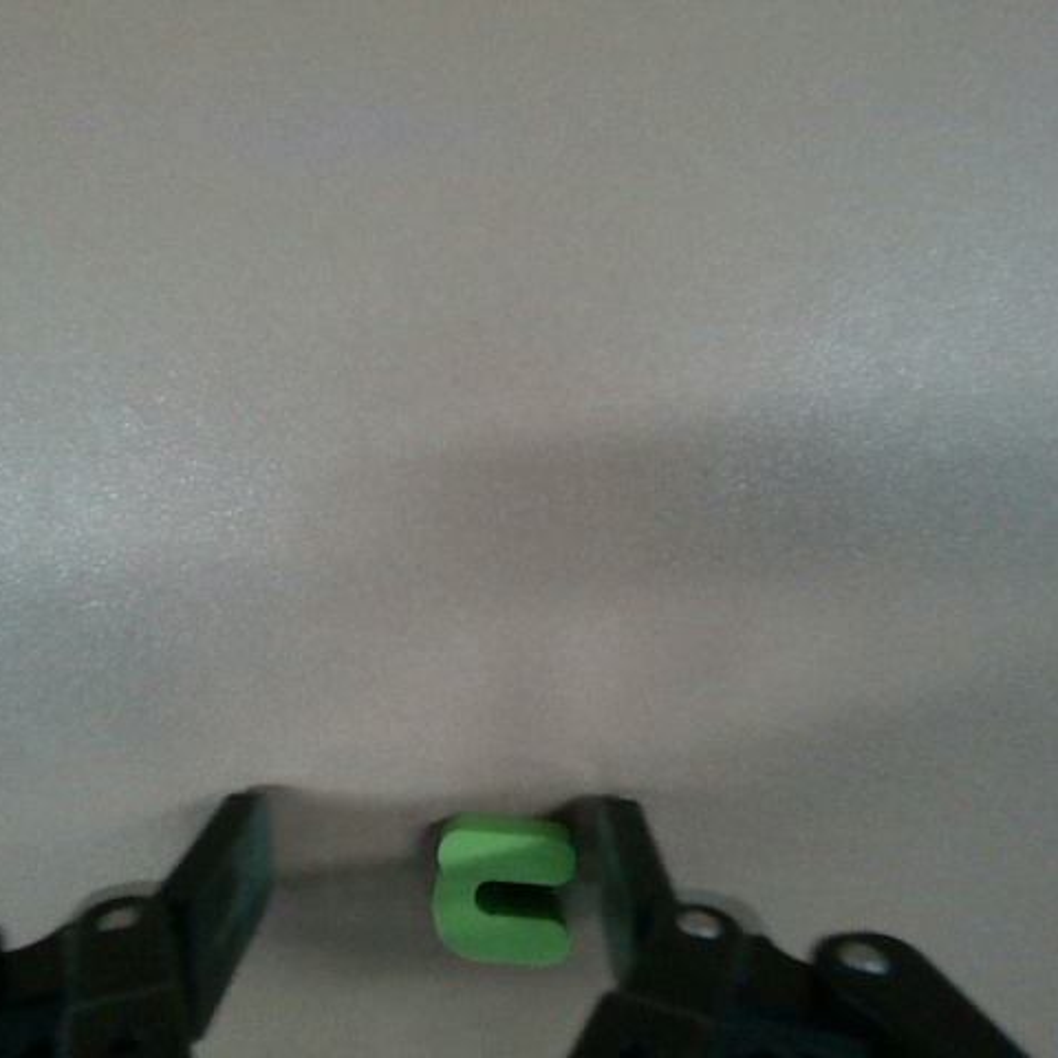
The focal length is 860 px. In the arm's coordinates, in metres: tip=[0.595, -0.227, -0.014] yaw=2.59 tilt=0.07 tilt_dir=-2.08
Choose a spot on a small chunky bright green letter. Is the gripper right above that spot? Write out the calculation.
Small chunky bright green letter: pixel (503, 891)
Spot straight below the gripper: (431, 861)
Gap right in the picture ≈ 0.014 m
Gap up in the picture ≈ -0.001 m
Picture right, in the arm's axes = (cos(yaw), sin(yaw)) = (cos(2.59), sin(2.59)) = (-0.852, 0.524)
Picture up, in the arm's axes = (-sin(yaw), cos(yaw)) = (-0.524, -0.852)
Move = gap right × picture right + gap up × picture up = 0.014 × (-0.852, 0.524) + (-0.001) × (-0.524, -0.852) = (-0.011, 0.008) m
Target = tip + move = (0.595, -0.227) + (-0.011, 0.008) = (0.584, -0.219) m
Length of the move = √((-0.011)² + 0.008²) = 0.014 m
Lined up (within 0.02 m)? 0.014 < 0.02, so yes
